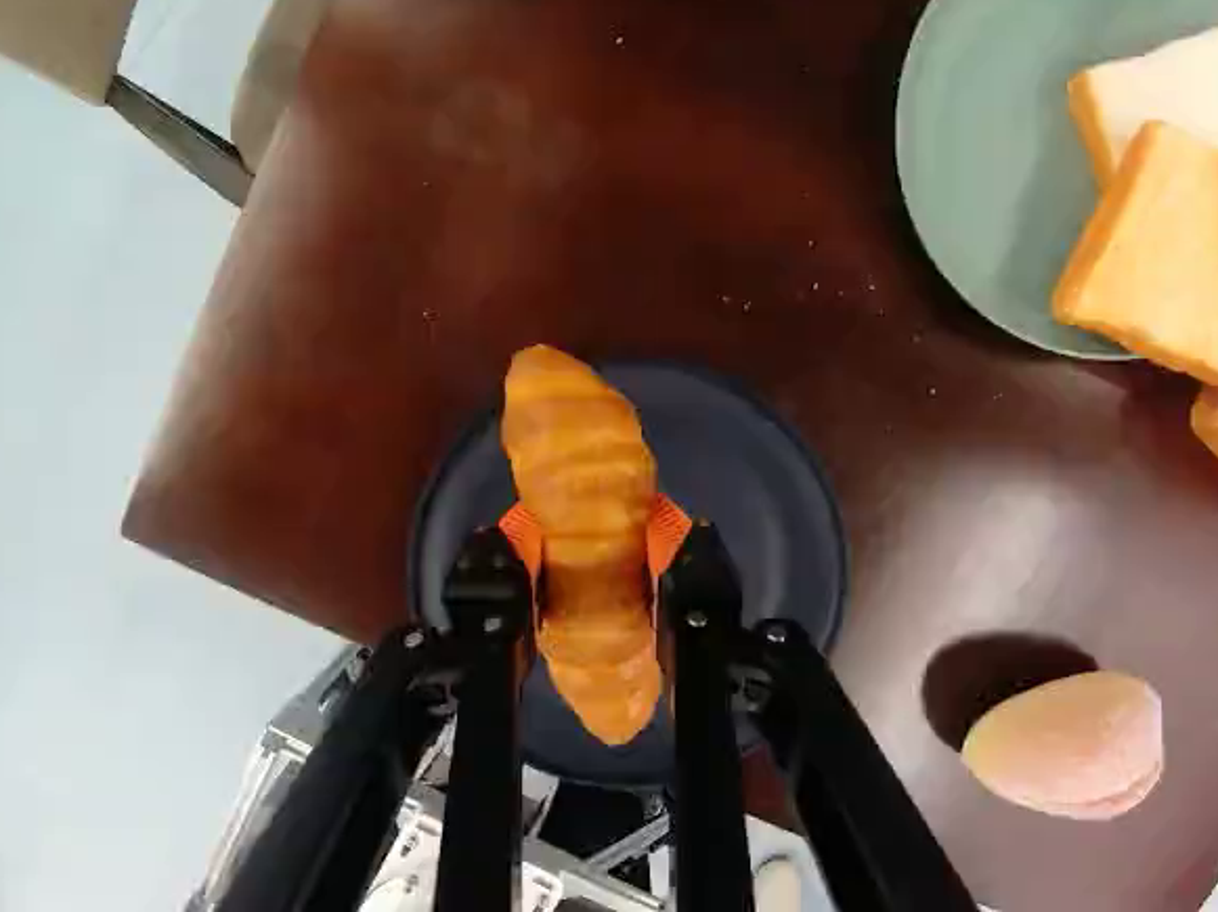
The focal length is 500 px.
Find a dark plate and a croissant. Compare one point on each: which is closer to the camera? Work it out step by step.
Dark plate: at (785, 514), depth ≈ 29.4 cm
Croissant: at (588, 472), depth ≈ 15.1 cm
Compare the depths: 15.1 < 29.4
Closer to the camera: croissant
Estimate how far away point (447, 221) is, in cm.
29.1
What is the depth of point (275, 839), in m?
0.08
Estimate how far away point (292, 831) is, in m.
0.09
